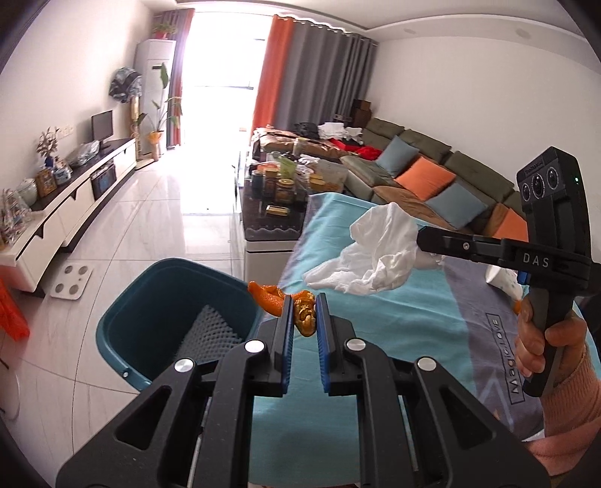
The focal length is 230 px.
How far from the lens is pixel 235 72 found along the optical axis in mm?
2482

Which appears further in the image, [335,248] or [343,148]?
[343,148]

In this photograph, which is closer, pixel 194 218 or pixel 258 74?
pixel 194 218

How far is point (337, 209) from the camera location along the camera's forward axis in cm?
40.3

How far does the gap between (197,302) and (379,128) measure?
2.71m

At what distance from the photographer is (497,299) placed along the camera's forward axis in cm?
27.8

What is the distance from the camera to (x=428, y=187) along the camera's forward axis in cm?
159.0

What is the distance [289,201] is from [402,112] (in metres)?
2.19

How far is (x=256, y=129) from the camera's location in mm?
2683

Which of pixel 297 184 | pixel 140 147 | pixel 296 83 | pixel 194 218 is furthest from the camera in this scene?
pixel 296 83

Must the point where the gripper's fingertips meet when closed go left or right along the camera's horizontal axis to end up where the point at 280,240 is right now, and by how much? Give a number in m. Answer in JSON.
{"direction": "left", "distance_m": 0.084}

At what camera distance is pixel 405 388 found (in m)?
0.06

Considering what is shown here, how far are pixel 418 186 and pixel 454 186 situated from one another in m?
0.31

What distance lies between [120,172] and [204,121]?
1689 mm

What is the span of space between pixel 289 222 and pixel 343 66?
2.97 metres

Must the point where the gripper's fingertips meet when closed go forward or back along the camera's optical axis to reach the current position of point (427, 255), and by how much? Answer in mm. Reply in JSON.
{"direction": "forward", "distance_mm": 45}

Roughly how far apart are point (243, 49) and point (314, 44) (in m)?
0.96

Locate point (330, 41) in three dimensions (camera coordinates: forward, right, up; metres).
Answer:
(2.311, 0.370, 2.754)

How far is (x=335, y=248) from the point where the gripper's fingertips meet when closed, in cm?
18.6

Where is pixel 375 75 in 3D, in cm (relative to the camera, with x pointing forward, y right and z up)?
(259.2, 104.1, 237.4)

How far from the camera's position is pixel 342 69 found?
2595 mm

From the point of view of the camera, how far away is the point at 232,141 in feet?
10.11

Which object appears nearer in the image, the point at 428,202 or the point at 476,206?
the point at 476,206

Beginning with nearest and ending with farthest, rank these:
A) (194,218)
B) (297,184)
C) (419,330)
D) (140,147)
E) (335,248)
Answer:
(419,330)
(335,248)
(297,184)
(194,218)
(140,147)

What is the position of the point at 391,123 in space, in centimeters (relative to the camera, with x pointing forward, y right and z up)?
(227.8, 101.1, 133.8)

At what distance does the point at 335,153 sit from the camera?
218.7cm

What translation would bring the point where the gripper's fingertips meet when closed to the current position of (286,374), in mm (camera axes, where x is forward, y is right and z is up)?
(-63, -6, -10)
